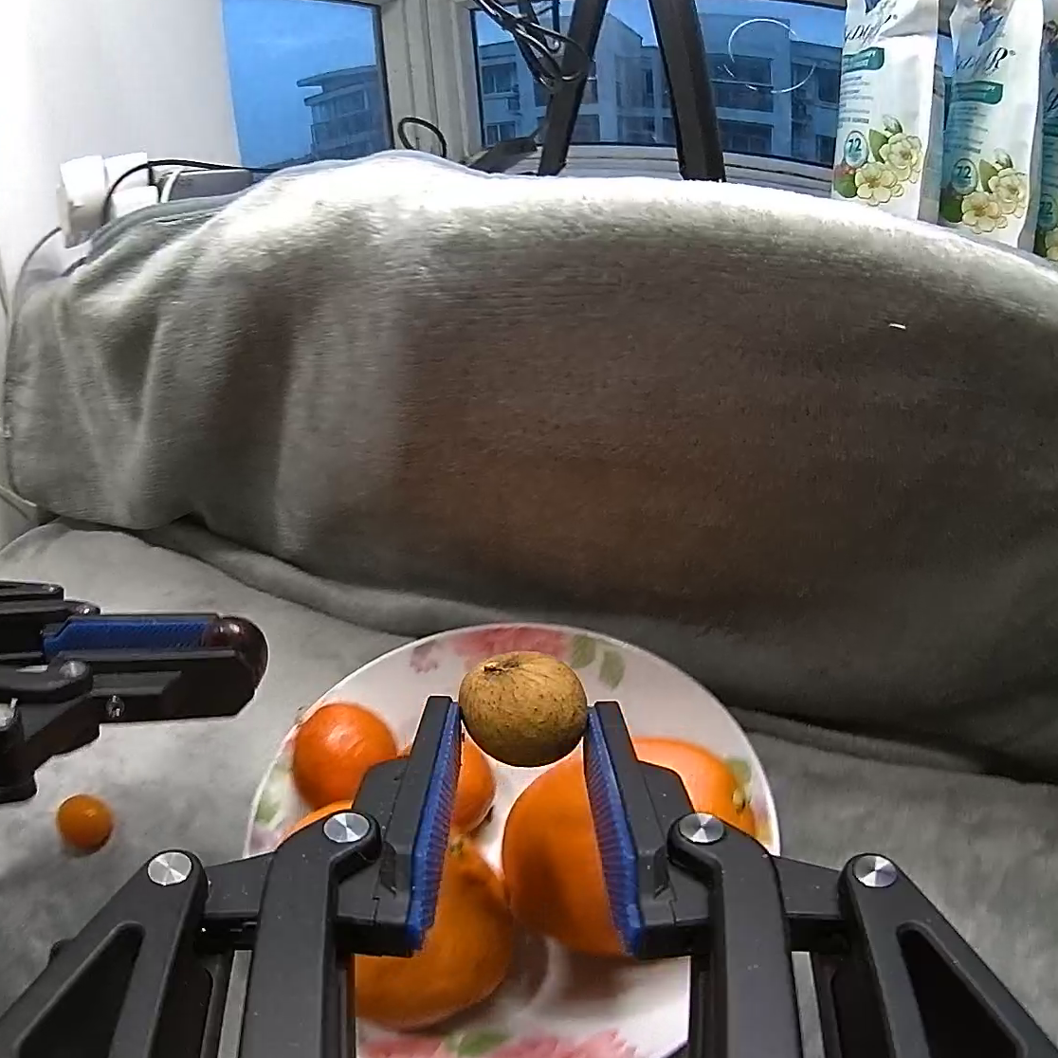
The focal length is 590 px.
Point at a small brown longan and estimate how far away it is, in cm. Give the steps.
Position in the image: (523, 709)
Endpoints: (507, 652), (543, 766)
Apparent size = √((543 - 507)² + (766 - 652)²) = 120 px
True size ≈ 2.4 cm
Distance from the camera = focal length × true size / apparent size = 590 × 2.4 / 120 = 11.8 cm
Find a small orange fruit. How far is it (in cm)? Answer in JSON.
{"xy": [86, 823], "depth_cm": 18.6}
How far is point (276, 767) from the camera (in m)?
0.195
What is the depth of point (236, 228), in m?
0.201
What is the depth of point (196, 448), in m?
0.269
